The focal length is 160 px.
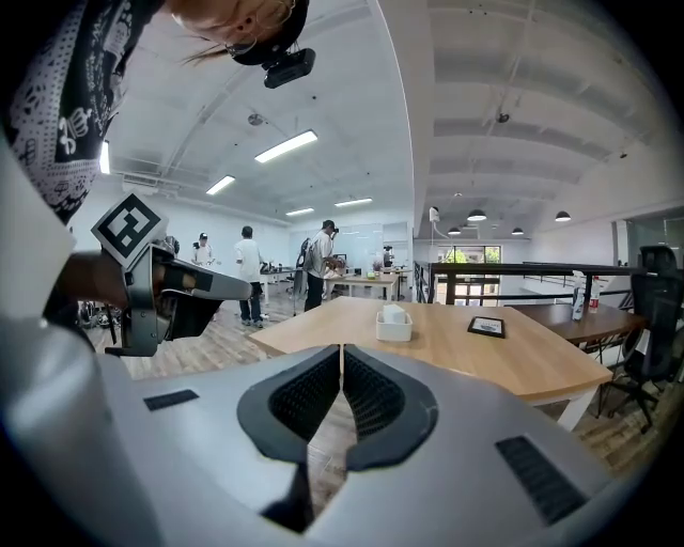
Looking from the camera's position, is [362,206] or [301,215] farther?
[301,215]

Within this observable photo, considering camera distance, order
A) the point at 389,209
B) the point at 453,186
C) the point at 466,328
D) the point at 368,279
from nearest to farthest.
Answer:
1. the point at 466,328
2. the point at 368,279
3. the point at 453,186
4. the point at 389,209

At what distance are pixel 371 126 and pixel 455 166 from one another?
7.838 ft

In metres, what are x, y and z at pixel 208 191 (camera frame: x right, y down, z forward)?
(-3.321, -1.926, 3.110)

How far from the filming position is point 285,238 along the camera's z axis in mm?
6518

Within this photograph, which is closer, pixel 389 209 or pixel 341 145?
pixel 341 145

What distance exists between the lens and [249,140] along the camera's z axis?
259.4cm

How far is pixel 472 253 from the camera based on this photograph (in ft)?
15.70

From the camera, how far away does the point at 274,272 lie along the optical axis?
3.79 meters

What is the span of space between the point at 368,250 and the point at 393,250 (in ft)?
2.90

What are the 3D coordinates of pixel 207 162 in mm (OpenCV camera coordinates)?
(-3432, -2709, 2951)

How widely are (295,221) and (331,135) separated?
13.741 ft

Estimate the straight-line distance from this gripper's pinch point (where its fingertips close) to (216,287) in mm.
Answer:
145

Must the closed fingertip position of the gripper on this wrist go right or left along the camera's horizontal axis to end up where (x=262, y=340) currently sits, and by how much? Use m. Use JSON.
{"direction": "left", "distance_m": 0.275}

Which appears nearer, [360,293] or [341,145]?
[341,145]

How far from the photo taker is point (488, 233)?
14.240 feet

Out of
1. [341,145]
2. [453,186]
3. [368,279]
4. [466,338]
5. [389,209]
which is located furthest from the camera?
[389,209]

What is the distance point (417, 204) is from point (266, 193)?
201.75 inches

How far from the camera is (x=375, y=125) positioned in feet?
8.16

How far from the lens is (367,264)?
5.59m

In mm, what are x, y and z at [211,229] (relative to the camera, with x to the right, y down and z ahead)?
(-4160, -1270, 4212)

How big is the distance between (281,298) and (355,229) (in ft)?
11.35

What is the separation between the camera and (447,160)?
3087mm

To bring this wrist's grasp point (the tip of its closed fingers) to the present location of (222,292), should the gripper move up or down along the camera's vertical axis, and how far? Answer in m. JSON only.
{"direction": "up", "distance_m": 0.027}

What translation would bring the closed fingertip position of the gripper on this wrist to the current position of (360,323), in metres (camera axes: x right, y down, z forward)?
(0.086, 0.188, 0.594)

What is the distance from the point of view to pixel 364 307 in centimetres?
93.8

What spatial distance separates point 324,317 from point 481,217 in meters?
4.51
